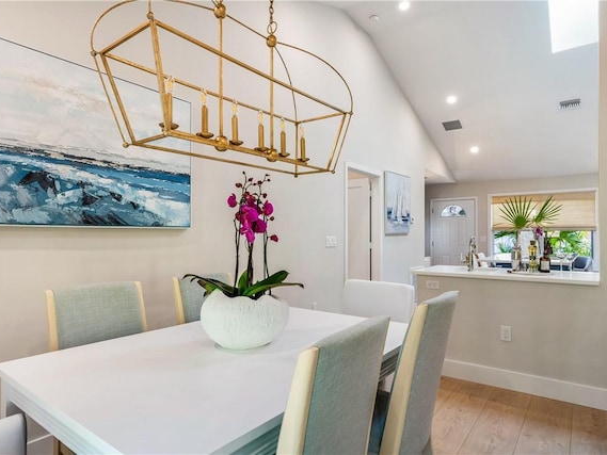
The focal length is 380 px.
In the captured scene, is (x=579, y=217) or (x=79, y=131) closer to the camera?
(x=79, y=131)

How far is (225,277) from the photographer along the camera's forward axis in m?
2.26

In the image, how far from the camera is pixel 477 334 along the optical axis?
3143 millimetres

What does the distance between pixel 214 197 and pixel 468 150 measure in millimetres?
5529

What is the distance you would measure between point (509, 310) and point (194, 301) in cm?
239

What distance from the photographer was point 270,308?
58.7 inches

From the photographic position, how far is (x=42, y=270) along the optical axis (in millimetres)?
1948

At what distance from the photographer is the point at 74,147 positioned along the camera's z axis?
2021 millimetres

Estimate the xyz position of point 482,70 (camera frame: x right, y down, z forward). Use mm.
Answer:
(2306, -2022, 5028)

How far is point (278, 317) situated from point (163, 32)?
2.17 metres

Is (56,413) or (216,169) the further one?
(216,169)

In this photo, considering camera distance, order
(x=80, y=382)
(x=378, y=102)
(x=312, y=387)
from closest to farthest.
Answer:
1. (x=312, y=387)
2. (x=80, y=382)
3. (x=378, y=102)

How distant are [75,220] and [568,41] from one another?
18.0 ft

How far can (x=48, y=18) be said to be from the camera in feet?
6.47

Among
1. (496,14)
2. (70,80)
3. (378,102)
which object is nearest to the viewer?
(70,80)

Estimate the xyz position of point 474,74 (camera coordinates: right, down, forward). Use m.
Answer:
(2.23, -2.01, 5.10)

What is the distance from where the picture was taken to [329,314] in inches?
84.5

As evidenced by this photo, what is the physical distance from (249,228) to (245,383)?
529 mm

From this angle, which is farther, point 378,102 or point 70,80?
point 378,102

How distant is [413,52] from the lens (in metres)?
4.99

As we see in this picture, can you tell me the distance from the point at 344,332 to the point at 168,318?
194 centimetres

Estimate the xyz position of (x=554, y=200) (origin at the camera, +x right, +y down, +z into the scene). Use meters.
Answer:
(4.94, -0.53, 7.74)

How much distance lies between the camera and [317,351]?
0.83 m
